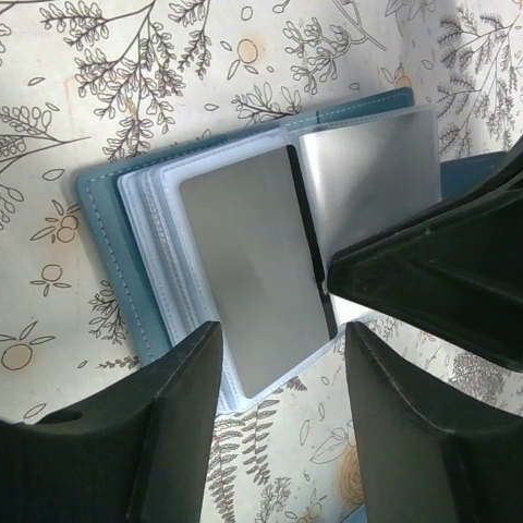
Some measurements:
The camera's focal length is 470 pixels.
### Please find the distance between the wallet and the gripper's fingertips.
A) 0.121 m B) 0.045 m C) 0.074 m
B

